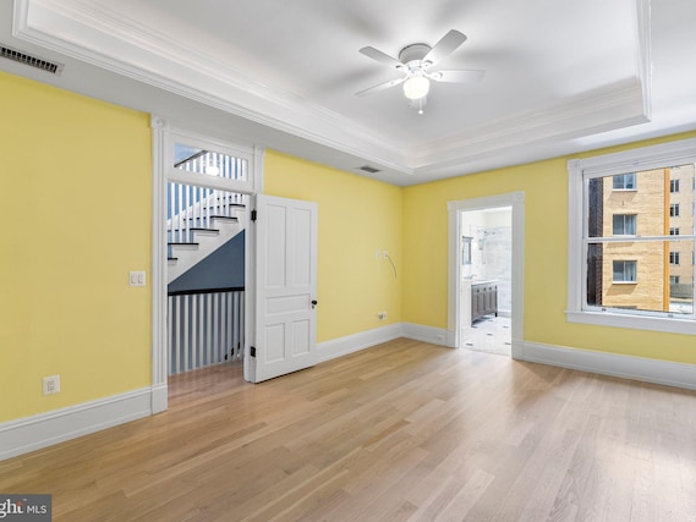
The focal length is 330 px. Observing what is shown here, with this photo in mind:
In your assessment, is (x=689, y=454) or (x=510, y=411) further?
(x=510, y=411)

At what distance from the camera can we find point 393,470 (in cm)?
223

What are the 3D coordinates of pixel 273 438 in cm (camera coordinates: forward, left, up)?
(267, 59, -141)

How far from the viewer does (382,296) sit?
18.5 ft

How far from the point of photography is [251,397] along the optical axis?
3.47 metres

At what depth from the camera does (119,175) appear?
297 centimetres

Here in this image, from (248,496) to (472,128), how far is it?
4.47 meters

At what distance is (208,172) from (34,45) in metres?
1.71

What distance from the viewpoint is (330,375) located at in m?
4.05

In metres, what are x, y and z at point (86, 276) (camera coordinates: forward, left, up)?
(2.82, 2.16, -0.13)

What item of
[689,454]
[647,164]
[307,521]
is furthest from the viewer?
[647,164]

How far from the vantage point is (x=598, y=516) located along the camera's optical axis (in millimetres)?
1776

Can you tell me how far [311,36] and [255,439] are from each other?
319 centimetres

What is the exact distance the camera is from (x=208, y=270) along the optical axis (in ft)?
18.7

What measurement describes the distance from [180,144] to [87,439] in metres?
2.68

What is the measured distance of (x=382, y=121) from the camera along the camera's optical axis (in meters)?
4.12

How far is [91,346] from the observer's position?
9.31 ft

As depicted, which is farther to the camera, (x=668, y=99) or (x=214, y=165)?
(x=214, y=165)

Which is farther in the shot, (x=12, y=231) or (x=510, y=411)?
(x=510, y=411)

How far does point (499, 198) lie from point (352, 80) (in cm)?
282

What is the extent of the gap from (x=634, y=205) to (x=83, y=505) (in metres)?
5.69

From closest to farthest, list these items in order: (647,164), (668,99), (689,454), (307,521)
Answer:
(307,521)
(689,454)
(668,99)
(647,164)

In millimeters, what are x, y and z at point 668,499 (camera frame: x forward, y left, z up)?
(1884, -1885, -1399)
